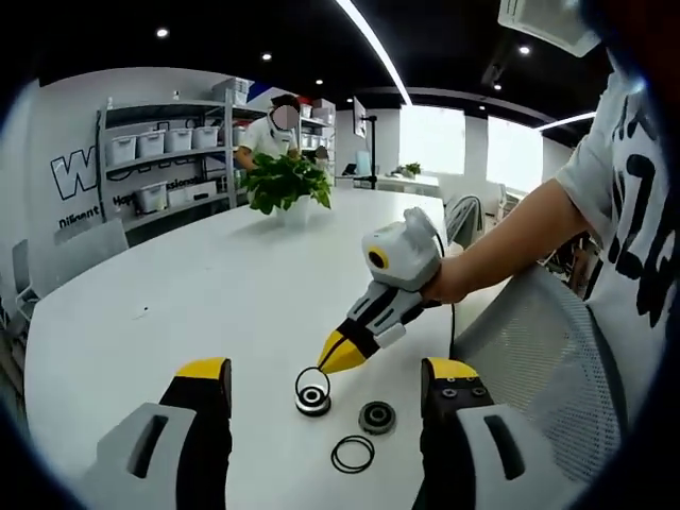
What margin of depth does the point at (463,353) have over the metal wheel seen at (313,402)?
71 mm

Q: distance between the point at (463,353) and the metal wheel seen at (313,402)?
241 mm

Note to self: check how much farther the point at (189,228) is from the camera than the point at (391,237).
697 mm

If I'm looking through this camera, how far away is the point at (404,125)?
4690 mm

